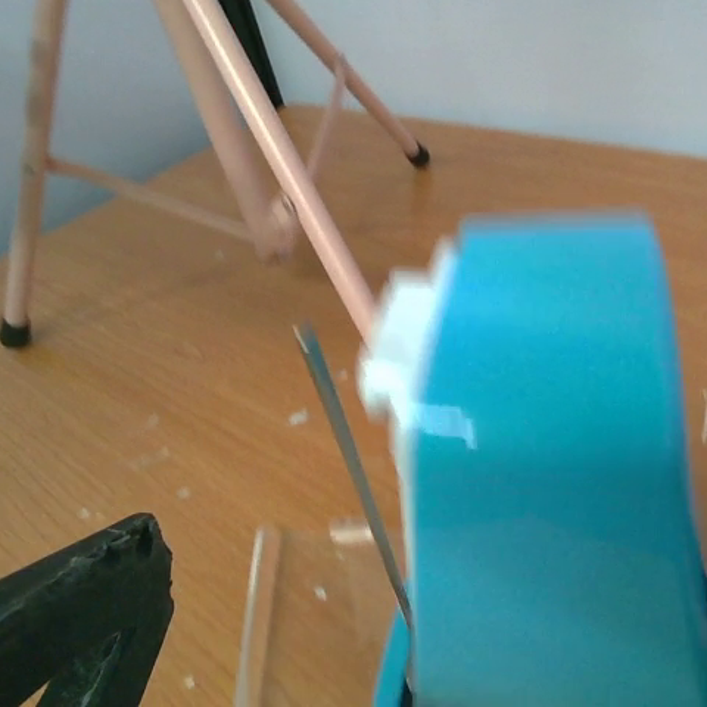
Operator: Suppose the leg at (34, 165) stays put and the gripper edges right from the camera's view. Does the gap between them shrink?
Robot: No.
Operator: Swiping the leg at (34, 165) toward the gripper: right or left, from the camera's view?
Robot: Right.
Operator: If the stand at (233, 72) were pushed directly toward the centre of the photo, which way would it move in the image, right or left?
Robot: Right.
